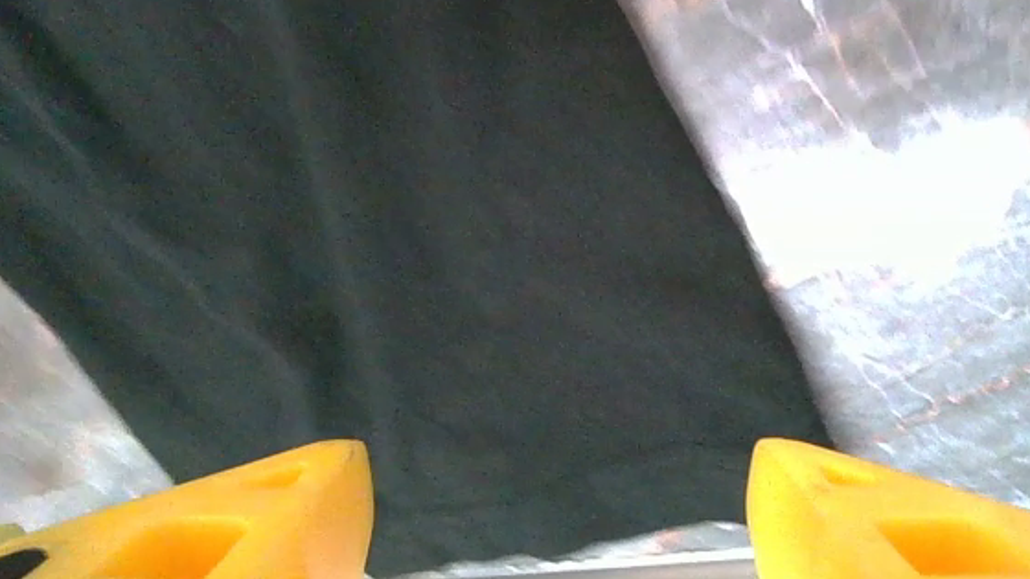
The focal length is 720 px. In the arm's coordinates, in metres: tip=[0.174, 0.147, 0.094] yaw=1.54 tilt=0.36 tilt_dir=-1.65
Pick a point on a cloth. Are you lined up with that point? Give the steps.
Cloth: at (385, 135)
Going straight down, the gripper lands at: (681, 217)
Error right in the picture: about -0.072 m
Error up in the picture: about 0.012 m
Picture right, in the arm's axes = (cos(yaw), sin(yaw)) = (cos(1.54), sin(1.54)) = (0.031, 1.000)
Picture up, in the arm's axes = (-sin(yaw), cos(yaw)) = (-1.000, 0.031)
Move = error right * picture right + error up * picture up = -0.072 * (0.031, 1.000) + 0.012 * (-1.000, 0.031) = (-0.014, -0.072) m
Target = tip + move = (0.174, 0.147) + (-0.014, -0.072) = (0.160, 0.075) m
Distance to move = sqrt((-0.014)^2 + (-0.072)^2) = 0.073 m
Lined up (within 0.02 m)? 0.073 >= 0.02, so no
